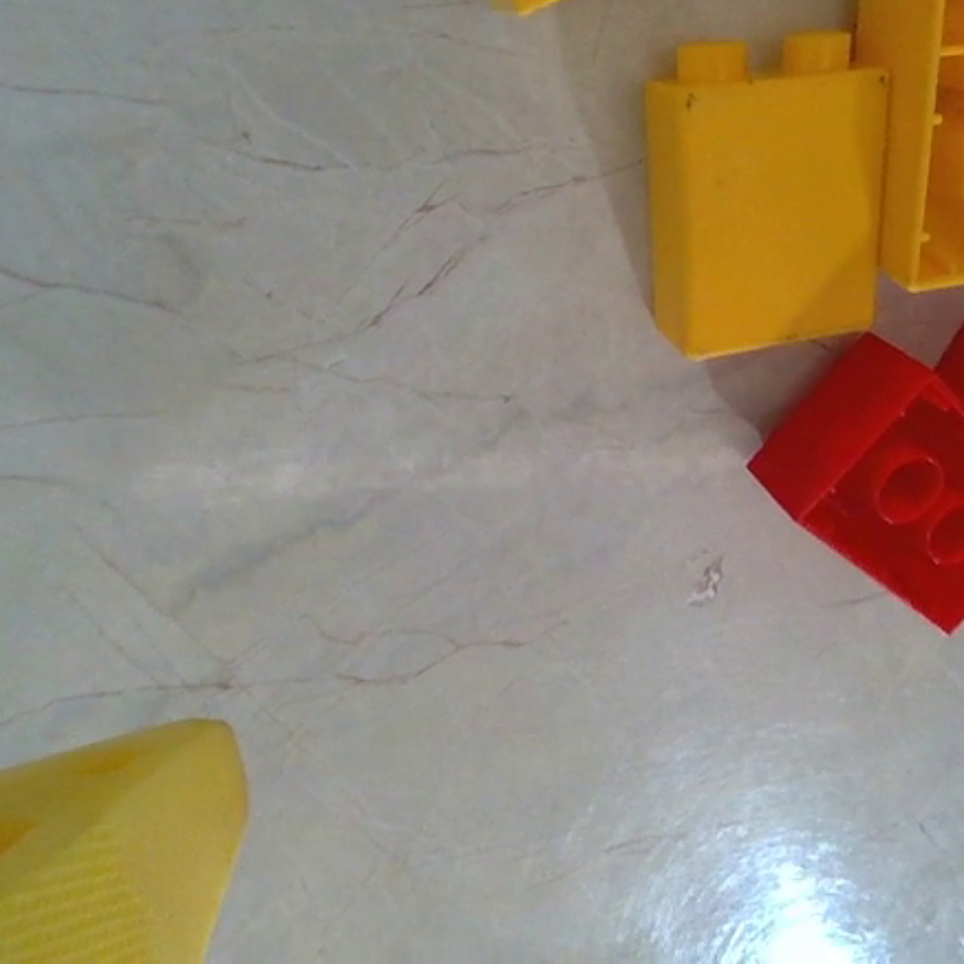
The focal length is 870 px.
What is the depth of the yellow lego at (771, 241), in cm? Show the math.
True size ≈ 3.8 cm
Edges: (765, 76), (776, 343)
Size in the image = √((776 − 765)² + (343 − 76)²) = 267 px
Depth = focal length × true size / size in the image = 870 × 3.8 / 267 = 12.4 cm
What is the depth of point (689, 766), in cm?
19.1
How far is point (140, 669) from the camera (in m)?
0.142
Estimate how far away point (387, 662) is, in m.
0.156
